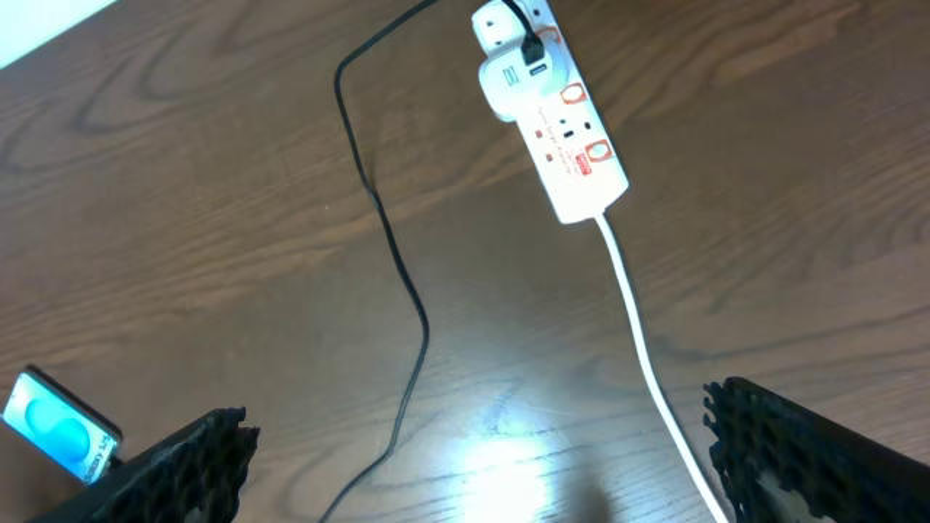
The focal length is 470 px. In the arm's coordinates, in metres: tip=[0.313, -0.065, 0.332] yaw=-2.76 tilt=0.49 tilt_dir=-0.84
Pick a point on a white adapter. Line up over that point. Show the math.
White adapter: pixel (538, 95)
Where the gripper would land: (529, 309)
Error right in the image ≈ 0.010 m
Error up in the image ≈ 0.174 m
Image right, in the arm's axes = (cos(yaw), sin(yaw)) = (cos(-2.76), sin(-2.76)) = (-0.928, -0.372)
Image up, in the arm's axes = (-sin(yaw), cos(yaw)) = (0.372, -0.928)
Move = error right * image right + error up * image up = 0.010 * (-0.928, -0.372) + 0.174 * (0.372, -0.928) = (0.055, -0.165) m
Target = tip + move = (0.313, -0.065) + (0.055, -0.165) = (0.368, -0.230) m
Length of the move = sqrt(0.055^2 + (-0.165)^2) = 0.174 m
Lined up before the move (within 0.02 m)? 0.174 >= 0.02, so no
